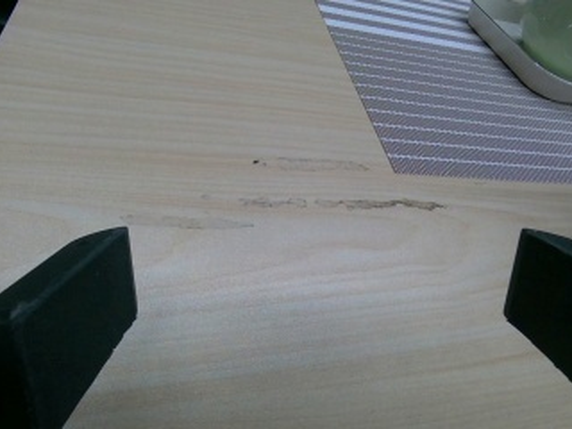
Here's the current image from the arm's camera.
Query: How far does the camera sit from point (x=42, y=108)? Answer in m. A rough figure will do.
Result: 0.17 m
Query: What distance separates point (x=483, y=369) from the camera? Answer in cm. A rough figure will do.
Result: 14 cm
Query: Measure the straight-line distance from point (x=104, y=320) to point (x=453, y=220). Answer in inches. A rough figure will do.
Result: 6 in
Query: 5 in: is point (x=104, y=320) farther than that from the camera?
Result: No
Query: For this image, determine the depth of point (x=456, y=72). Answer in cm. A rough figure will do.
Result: 29 cm
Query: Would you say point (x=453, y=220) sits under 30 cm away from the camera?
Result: Yes
